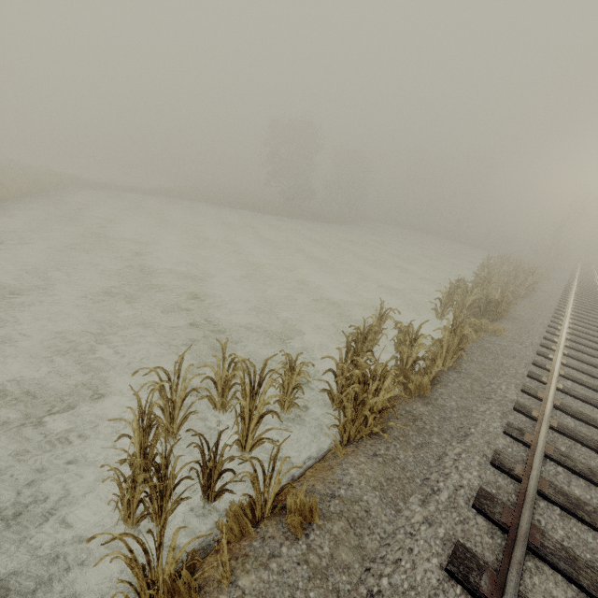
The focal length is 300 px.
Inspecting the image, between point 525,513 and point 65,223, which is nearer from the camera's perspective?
point 525,513

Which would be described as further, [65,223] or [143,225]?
[143,225]

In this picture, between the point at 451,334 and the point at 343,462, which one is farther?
the point at 451,334

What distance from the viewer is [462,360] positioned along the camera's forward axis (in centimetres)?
784

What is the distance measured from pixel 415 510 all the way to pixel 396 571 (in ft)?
2.68

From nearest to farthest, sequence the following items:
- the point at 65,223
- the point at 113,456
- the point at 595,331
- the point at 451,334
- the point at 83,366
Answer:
1. the point at 113,456
2. the point at 83,366
3. the point at 451,334
4. the point at 595,331
5. the point at 65,223

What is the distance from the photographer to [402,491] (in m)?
3.88

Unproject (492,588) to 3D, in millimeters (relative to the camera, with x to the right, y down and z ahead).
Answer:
(1847, 2754, 2848)

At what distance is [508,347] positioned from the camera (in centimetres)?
921

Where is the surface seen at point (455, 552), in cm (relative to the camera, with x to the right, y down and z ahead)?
(162, 262, 309)

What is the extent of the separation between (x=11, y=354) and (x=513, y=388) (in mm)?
10524

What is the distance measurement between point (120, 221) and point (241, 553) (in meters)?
19.9

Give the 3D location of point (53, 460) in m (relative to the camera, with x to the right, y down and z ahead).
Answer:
(-3.45, 2.27, 4.20)

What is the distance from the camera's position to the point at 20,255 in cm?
1050

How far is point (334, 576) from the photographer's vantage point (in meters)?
2.88

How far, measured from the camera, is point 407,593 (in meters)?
2.74

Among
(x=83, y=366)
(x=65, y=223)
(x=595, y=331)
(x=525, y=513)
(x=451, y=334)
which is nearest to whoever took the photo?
(x=525, y=513)

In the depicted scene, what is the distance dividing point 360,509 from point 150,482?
2420mm

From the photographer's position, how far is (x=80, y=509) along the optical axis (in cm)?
371

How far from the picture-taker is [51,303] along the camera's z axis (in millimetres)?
8047

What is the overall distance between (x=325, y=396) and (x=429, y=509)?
10.5 ft
